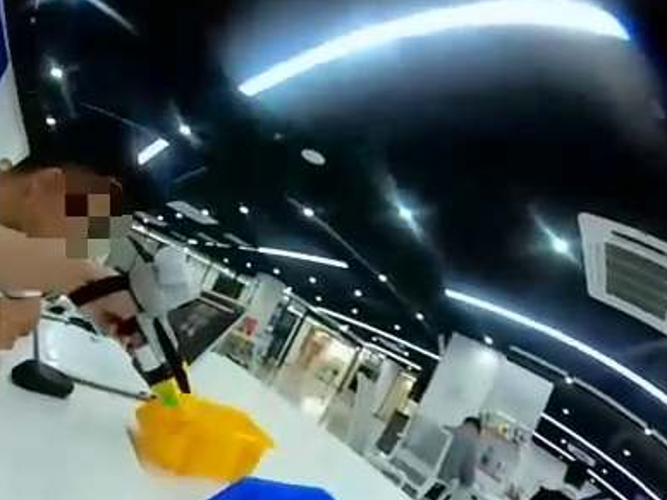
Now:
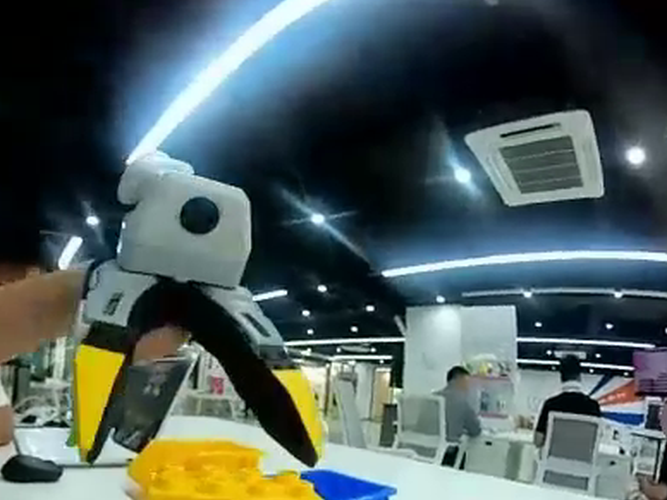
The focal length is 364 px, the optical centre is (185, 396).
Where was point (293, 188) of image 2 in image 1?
[387, 175]
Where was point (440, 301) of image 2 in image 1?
[487, 342]
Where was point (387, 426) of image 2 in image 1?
[391, 432]
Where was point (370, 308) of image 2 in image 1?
[420, 316]
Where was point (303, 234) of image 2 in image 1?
[383, 221]
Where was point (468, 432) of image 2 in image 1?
[461, 478]
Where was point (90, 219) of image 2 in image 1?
[182, 128]
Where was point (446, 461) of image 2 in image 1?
[429, 494]
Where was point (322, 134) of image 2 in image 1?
[441, 140]
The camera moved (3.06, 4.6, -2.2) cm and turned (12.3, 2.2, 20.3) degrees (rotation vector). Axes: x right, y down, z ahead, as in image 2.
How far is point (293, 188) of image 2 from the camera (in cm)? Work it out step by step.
Match in image 1: (387, 175)
Lens distortion: too large to triangulate
Estimated depth ≈ 270.9 cm
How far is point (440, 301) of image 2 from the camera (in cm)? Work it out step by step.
Match in image 1: (487, 342)
Lens distortion: too large to triangulate
Estimated depth ≈ 420.5 cm
